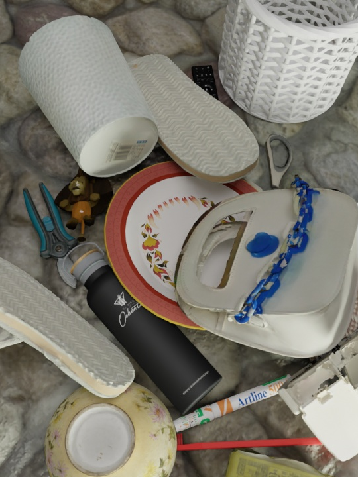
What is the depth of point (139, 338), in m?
0.67
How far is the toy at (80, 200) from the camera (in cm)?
74.6
